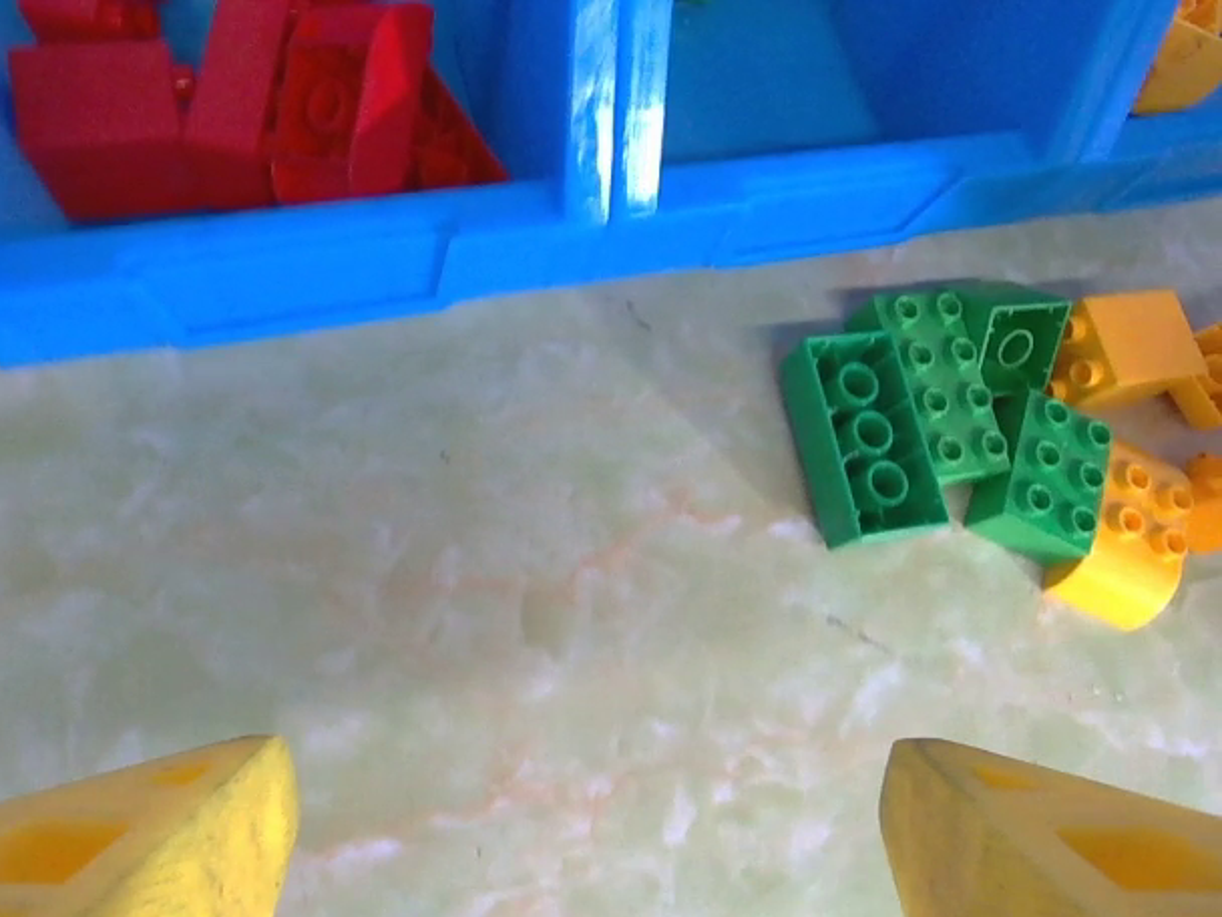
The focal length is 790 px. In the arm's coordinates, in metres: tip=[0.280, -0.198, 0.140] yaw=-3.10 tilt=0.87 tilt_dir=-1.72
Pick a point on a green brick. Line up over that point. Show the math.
Green brick: pixel (857, 433)
Spot straight below the gripper: (487, 746)
Offset right in the picture ≈ 0.109 m
Offset up in the picture ≈ 0.094 m
Picture right, in the arm's axes = (cos(yaw), sin(yaw)) = (cos(-3.10), sin(-3.10)) = (-0.999, -0.042)
Picture up, in the arm's axes = (-sin(yaw), cos(yaw)) = (0.042, -0.999)
Move = offset right × picture right + offset up × picture up = 0.109 × (-0.999, -0.042) + 0.094 × (0.042, -0.999) = (-0.105, -0.098) m
New position = tip + move = (0.280, -0.198) + (-0.105, -0.098) = (0.175, -0.296) m
Length of the move = √((-0.105)² + (-0.098)²) = 0.144 m
Lined up to begin with (within 0.02 m)? 0.144 ≥ 0.02, so no
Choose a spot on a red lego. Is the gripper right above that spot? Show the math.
Red lego: pixel (99, 105)
Spot straight below the gripper: (487, 746)
Offset right in the picture ≈ -0.114 m
Offset up in the picture ≈ 0.156 m
Picture right, in the arm's axes = (cos(yaw), sin(yaw)) = (cos(-3.10), sin(-3.10)) = (-0.999, -0.042)
Picture up, in the arm's axes = (-sin(yaw), cos(yaw)) = (0.042, -0.999)
Move = offset right × picture right + offset up × picture up = -0.114 × (-0.999, -0.042) + 0.156 × (0.042, -0.999) = (0.120, -0.151) m
New position = tip + move = (0.280, -0.198) + (0.120, -0.151) = (0.400, -0.349) m
Length of the move = √(0.120² + (-0.151)²) = 0.193 m
Lined up (within 0.02 m)? 0.193 ≥ 0.02, so no
